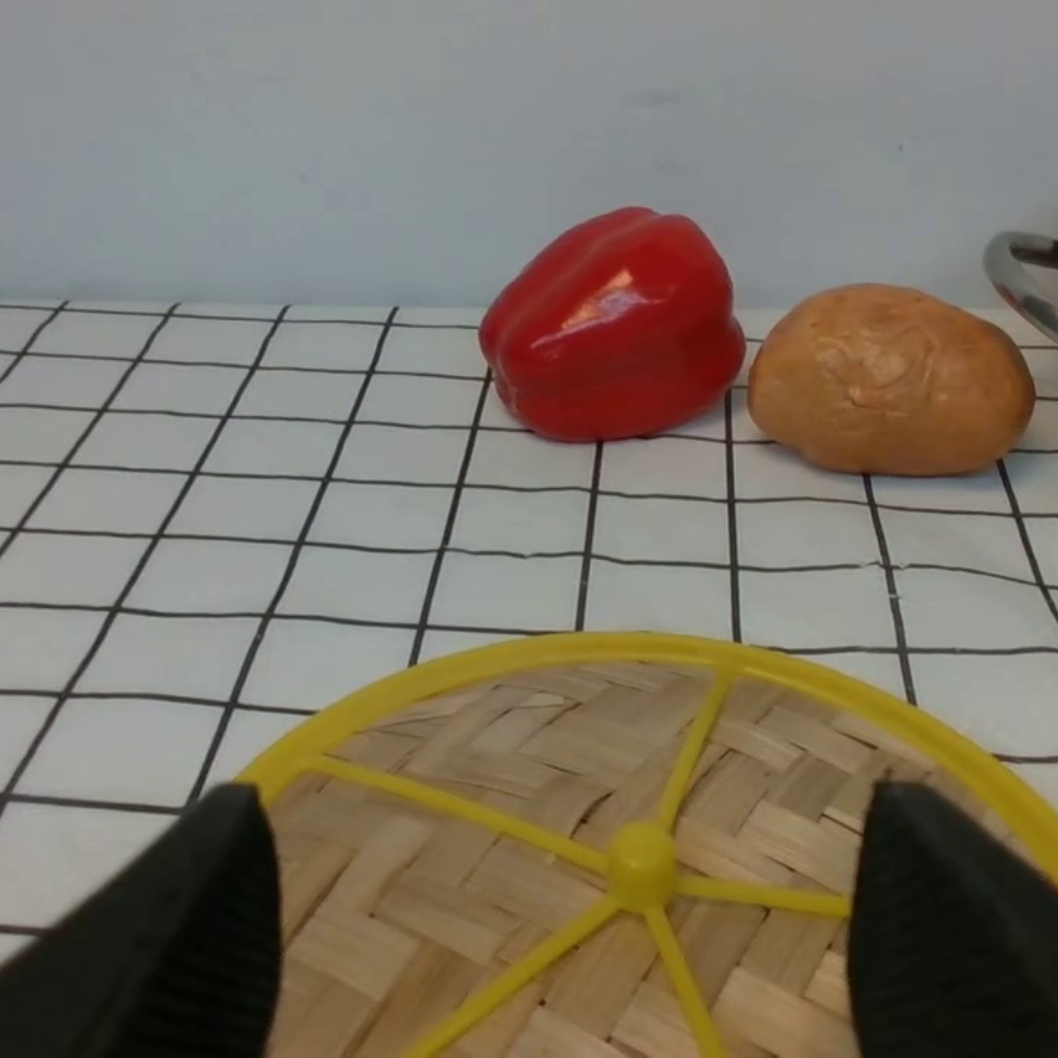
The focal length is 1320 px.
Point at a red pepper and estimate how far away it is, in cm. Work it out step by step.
Pixel: (610, 340)
Opposite edges: (494, 376), (731, 284)
Size in the image = sqrt((731 - 494)^2 + (376 - 284)^2) = 254 px
Real size ≈ 8.9 cm
Depth = focal length * real size / size in the image = 1320 * 8.9 / 254 = 46.3 cm
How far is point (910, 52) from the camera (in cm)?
51.5
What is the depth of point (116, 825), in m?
0.336
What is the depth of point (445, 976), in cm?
28.7
